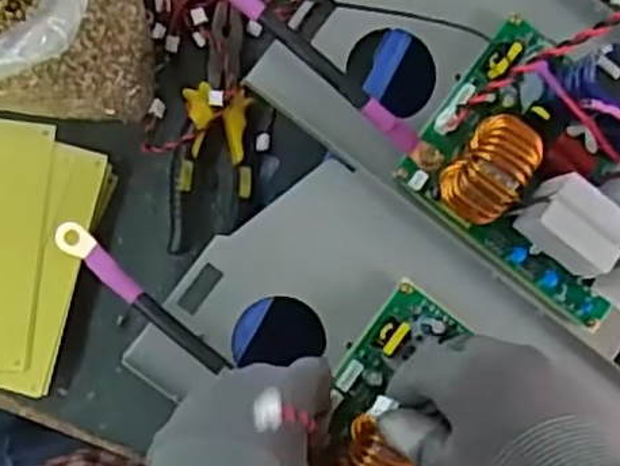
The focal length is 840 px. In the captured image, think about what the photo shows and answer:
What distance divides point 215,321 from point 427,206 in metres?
0.138

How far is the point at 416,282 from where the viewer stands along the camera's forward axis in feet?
1.604

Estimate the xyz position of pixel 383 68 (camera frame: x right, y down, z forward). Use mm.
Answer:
(44, -97, 503)

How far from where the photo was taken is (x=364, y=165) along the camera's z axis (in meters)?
0.489

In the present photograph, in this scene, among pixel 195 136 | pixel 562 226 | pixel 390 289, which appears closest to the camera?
pixel 562 226

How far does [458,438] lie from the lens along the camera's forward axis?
1.146 feet

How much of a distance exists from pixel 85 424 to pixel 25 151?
0.178 meters

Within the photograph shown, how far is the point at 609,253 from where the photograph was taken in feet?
1.416

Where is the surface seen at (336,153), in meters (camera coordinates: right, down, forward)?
(0.015, -0.046, 0.488)

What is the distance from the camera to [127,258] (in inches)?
21.56

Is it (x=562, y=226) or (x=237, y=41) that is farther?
(x=237, y=41)

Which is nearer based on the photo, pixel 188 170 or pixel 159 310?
pixel 159 310

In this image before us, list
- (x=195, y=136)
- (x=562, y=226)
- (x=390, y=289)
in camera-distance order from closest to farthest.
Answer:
1. (x=562, y=226)
2. (x=390, y=289)
3. (x=195, y=136)

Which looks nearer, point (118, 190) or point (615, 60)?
point (615, 60)

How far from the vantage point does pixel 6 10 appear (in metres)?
0.453

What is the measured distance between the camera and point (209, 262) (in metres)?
0.478

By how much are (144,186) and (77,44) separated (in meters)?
0.114

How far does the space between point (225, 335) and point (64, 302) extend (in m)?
0.114

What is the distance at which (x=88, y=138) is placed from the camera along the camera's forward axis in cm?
54.7

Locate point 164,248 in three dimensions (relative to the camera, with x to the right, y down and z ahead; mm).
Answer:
(-94, 10, 543)

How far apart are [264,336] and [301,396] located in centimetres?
9.8

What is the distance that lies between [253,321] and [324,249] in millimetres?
58

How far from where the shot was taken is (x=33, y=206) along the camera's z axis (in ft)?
1.698
